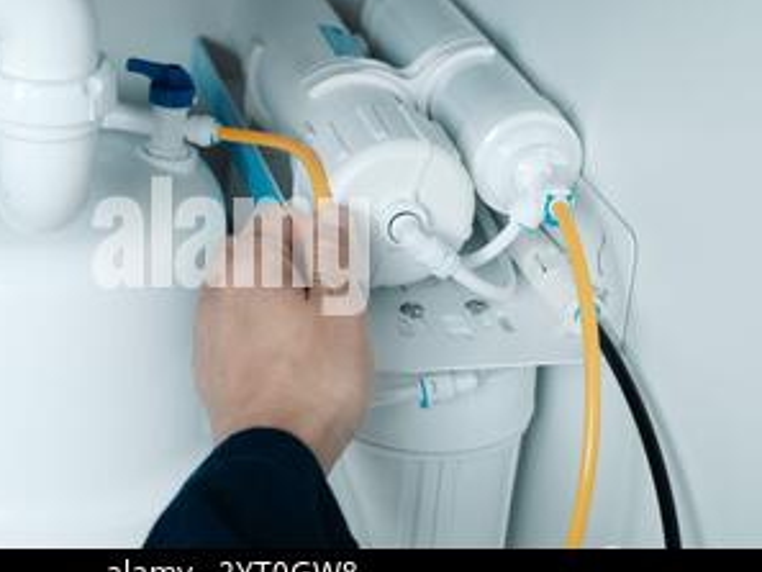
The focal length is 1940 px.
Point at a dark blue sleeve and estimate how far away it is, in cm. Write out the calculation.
Location: (255, 501)
Edge pixels: (165, 511), (332, 493)
Size in pixels = sqrt((332 - 165)^2 + (511 - 493)^2) = 168 px
Physical size: about 8.1 cm
Distance from the camera = focal length * physical size / size in pixels = 1940 * 8.1 / 168 = 93.5 cm
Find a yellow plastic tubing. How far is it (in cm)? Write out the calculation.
Location: (588, 378)
Edge pixels: (565, 203), (581, 547)
Size in pixels = sqrt((581 - 565)^2 + (547 - 203)^2) = 344 px
Physical size: about 18.6 cm
Distance from the camera = focal length * physical size / size in pixels = 1940 * 18.6 / 344 = 104.9 cm
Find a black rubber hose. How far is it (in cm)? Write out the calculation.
Location: (647, 442)
Edge pixels: (606, 332), (681, 547)
Size in pixels = sqrt((681 - 606)^2 + (547 - 332)^2) = 228 px
Physical size: about 12.3 cm
Distance from the camera = focal length * physical size / size in pixels = 1940 * 12.3 / 228 = 104.7 cm
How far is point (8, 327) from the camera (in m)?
1.048
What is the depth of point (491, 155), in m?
1.131
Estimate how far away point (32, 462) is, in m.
1.081
